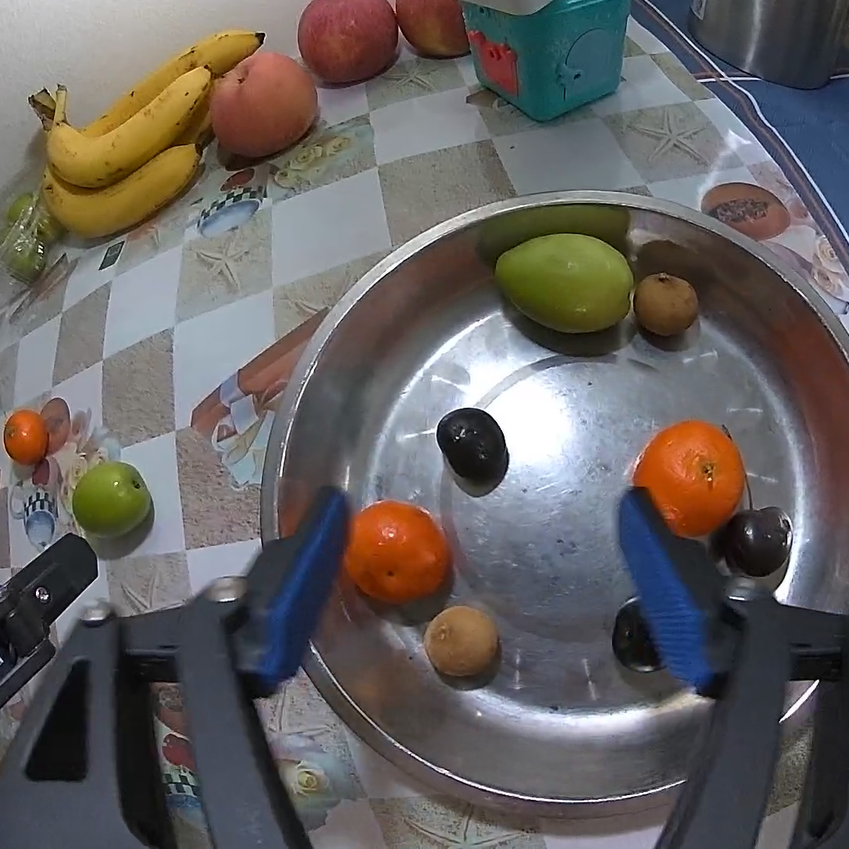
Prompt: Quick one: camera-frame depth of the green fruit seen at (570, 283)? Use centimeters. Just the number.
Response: 17.5

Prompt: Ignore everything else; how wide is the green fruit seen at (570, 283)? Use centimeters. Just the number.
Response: 5.3

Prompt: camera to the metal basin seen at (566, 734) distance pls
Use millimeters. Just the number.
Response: 137

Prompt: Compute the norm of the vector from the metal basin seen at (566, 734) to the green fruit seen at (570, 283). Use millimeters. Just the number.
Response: 171

